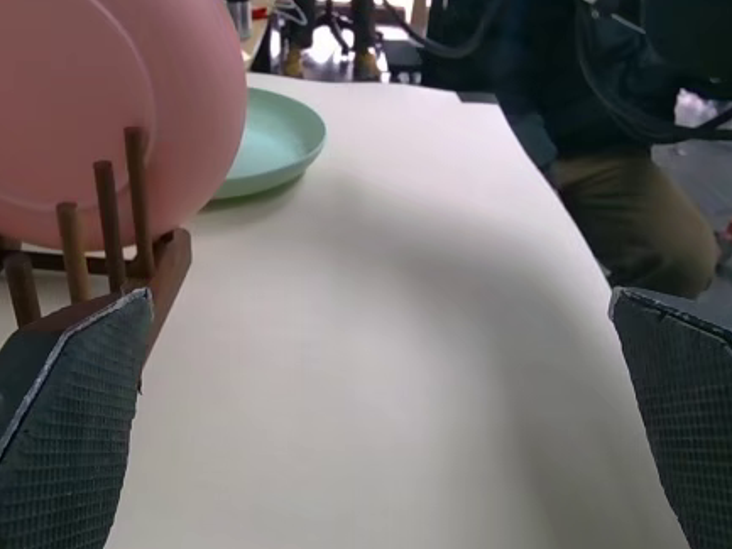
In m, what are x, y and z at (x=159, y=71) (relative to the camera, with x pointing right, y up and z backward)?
(-0.090, 0.088, -0.282)

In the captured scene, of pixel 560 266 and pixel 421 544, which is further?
pixel 560 266

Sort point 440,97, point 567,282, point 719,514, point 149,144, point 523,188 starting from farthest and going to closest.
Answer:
point 440,97 → point 523,188 → point 567,282 → point 149,144 → point 719,514

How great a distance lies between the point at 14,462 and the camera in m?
0.060

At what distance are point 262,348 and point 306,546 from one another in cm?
10.9

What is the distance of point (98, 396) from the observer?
0.263 feet

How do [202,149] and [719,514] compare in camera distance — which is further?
[202,149]

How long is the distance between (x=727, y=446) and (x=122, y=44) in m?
0.270

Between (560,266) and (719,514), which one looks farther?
(560,266)

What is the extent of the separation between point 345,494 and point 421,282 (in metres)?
0.156

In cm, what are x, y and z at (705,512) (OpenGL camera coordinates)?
(4.0, -2.8, -8.1)

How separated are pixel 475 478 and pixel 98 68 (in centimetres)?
23.3

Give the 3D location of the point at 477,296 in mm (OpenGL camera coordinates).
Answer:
(61, -12, -377)

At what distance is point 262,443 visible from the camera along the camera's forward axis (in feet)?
0.887

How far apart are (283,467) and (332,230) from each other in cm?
19.2

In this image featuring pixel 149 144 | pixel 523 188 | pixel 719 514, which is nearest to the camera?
pixel 719 514

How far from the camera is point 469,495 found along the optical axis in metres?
0.259

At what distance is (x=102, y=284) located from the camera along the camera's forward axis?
338 mm

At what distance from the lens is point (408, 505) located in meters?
0.252

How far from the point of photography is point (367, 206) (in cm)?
45.4

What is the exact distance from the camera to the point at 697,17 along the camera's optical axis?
0.988 feet

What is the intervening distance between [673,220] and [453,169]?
0.627 meters

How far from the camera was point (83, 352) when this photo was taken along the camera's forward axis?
0.077 metres
